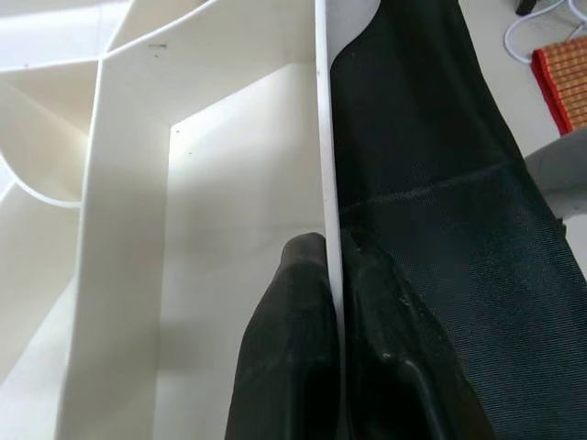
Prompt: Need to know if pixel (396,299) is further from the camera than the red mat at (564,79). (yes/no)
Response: No

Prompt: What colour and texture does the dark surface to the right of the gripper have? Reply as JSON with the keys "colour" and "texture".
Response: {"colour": "black", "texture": "finely ribbed or woven"}

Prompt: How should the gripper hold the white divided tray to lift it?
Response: Pinch its thin rim firmly, keeping it level

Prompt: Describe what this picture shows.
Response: Two black gripper fingers are on either side of the thin rim of an empty white plastic tray with compartments, with a dark ribbed surface beside it and part of a red-edged woven item at the upper right.

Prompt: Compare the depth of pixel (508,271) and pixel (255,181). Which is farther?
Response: Pixel (255,181)

